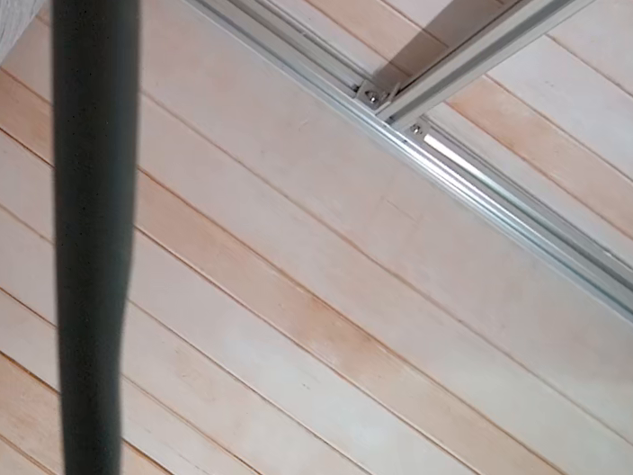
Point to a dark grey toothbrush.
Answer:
(88, 170)

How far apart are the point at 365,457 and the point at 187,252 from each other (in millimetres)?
276

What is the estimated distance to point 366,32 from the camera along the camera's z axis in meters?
0.698

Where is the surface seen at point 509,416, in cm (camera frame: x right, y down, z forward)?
(19.3, 18.6, 77.9)

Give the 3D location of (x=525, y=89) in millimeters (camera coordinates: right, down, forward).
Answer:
(180, -131, 688)

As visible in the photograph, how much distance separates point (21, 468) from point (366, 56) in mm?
546

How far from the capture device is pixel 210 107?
26.96 inches

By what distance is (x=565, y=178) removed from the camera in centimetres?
76.7

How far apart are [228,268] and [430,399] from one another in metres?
0.257

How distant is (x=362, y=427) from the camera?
70.1 cm

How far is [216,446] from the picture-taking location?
0.627 m

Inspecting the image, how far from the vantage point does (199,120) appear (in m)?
0.676

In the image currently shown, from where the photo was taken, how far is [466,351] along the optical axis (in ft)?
2.528

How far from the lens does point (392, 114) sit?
72.8cm

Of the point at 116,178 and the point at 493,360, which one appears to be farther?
the point at 493,360

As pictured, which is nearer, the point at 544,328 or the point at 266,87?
the point at 266,87

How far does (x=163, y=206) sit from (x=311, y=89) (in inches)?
8.60

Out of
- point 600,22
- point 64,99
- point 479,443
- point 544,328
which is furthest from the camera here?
point 544,328
